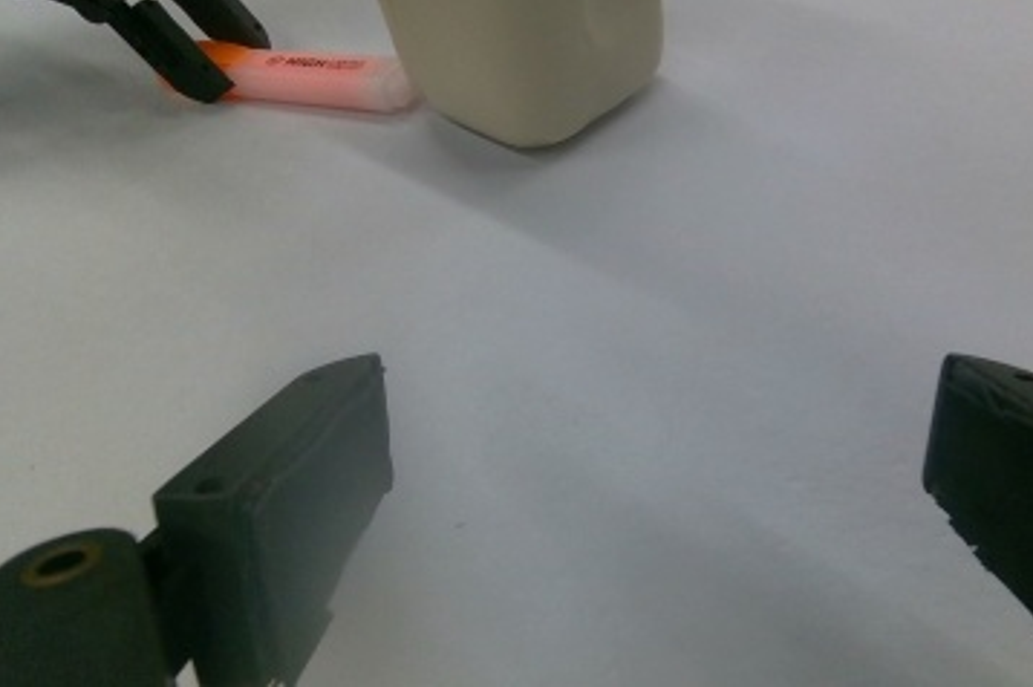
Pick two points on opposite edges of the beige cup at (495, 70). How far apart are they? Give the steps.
Actual span ≈ 8.9 cm
Endpoints: (408, 70), (653, 70)
Span in the image = 653 - 408 = 245 px
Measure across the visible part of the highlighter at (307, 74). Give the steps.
Actual span ≈ 2.0 cm
Endpoints: (305, 102), (310, 53)
Span in the image = √((310 - 305)² + (102 - 53)²) = 49 px
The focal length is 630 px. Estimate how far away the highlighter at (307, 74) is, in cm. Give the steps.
Depth = focal length × actual span / span in the image = 630 × 2.0 / 49 = 25.7 cm
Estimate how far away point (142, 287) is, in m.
0.197
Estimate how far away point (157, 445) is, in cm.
16.0
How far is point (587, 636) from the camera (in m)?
0.124
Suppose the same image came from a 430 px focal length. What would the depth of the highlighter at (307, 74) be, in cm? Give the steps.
Depth = focal length × actual span / span in the image = 430 × 2.0 / 49 = 17.6 cm
